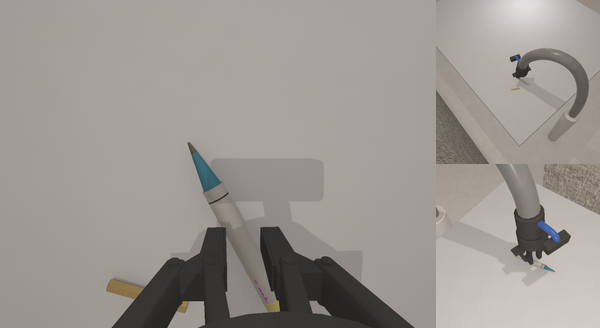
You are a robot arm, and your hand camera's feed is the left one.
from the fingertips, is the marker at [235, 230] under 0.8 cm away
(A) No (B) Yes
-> A
